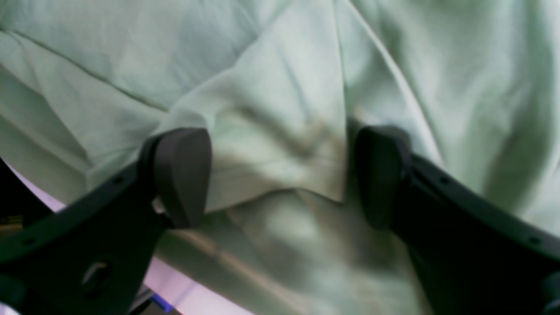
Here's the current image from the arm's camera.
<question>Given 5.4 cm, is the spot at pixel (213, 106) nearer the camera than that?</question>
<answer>no</answer>
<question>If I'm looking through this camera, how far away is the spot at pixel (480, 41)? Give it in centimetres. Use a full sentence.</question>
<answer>From the lens, the spot at pixel (480, 41) is about 11.3 cm away.</answer>
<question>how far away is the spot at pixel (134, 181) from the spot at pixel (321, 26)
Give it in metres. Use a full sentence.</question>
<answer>Taking depth into account, the spot at pixel (321, 26) and the spot at pixel (134, 181) are 0.113 m apart.</answer>
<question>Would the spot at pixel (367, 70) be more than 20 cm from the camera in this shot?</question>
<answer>no</answer>
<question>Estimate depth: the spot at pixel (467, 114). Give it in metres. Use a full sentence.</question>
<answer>Seen from the camera, the spot at pixel (467, 114) lies at a depth of 0.117 m.</answer>
